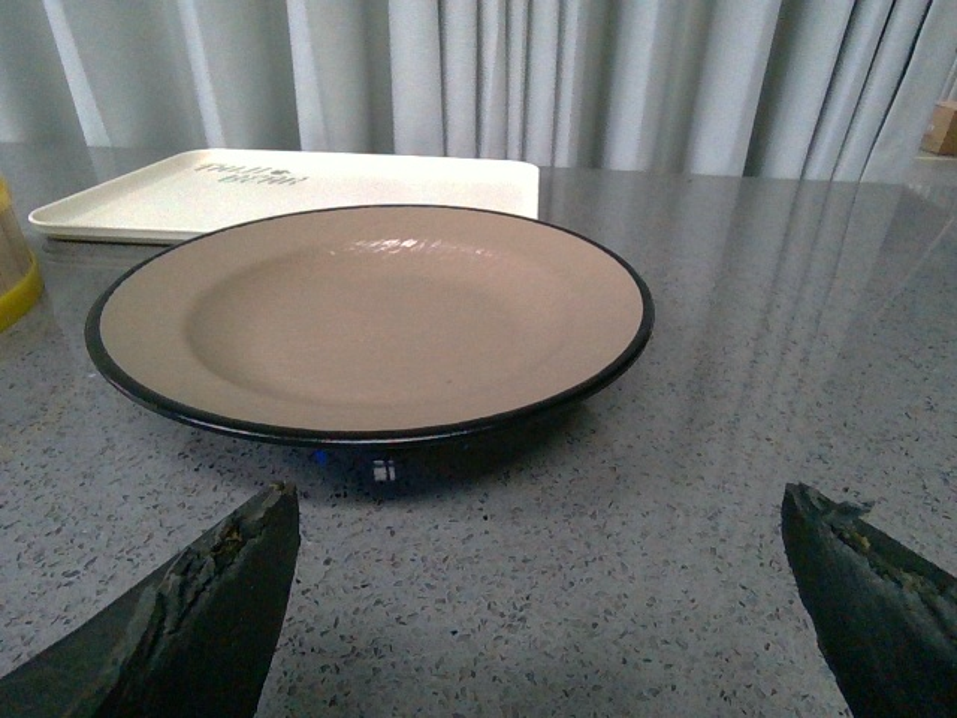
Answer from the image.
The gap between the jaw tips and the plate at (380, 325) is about 19.2 centimeters.
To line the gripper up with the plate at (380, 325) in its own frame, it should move 5.5 centimeters left and 5.4 centimeters down.
